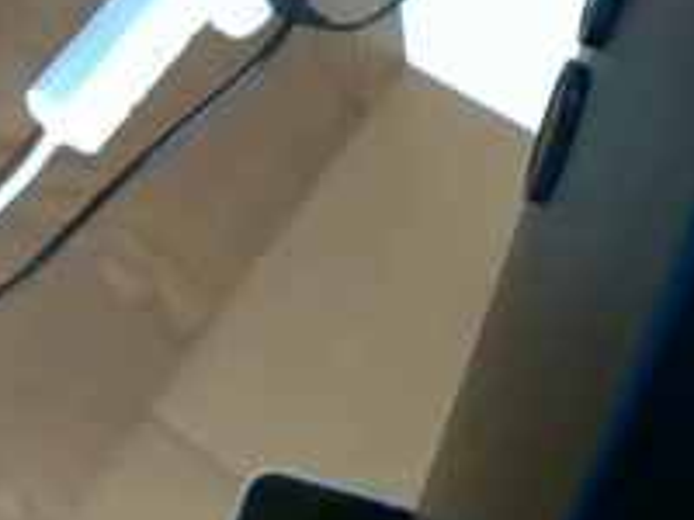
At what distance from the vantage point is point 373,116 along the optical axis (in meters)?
1.088

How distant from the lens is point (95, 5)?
60.8cm

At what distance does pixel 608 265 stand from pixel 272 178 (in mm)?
903

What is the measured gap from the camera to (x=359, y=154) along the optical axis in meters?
1.078

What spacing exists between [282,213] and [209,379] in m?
0.165

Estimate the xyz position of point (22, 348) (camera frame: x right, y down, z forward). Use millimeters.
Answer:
(-211, 58, 763)

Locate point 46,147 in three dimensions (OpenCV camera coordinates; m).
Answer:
(-0.163, -0.062, 0.632)

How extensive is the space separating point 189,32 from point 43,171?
0.115 m

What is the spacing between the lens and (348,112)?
1.043 m

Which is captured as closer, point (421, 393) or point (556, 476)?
point (556, 476)

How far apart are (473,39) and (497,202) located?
0.156 meters

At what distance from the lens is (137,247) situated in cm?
82.5

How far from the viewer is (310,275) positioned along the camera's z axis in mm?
1052

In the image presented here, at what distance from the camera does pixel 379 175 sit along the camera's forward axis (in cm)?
106.9

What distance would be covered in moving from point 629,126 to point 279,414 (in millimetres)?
952

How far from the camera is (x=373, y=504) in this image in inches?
9.06

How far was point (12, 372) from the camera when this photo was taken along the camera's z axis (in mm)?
772

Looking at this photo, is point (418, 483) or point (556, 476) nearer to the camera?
point (556, 476)

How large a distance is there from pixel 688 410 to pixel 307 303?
0.987 meters

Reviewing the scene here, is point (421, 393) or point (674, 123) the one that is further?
point (421, 393)

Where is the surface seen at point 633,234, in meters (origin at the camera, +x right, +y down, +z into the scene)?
(0.018, -0.002, 0.071)
